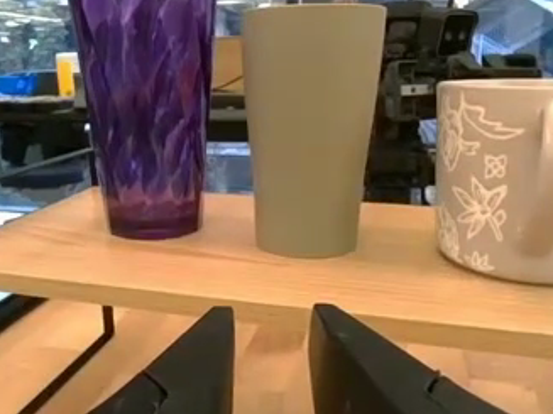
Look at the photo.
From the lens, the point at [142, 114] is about 0.311 m away.
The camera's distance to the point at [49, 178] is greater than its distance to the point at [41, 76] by 0.627 m.
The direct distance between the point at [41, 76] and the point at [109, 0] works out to 2.510 m.
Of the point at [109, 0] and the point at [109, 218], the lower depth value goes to the point at [109, 0].
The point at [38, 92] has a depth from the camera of 2.501 m.
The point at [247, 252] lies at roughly 0.316 m from the camera.
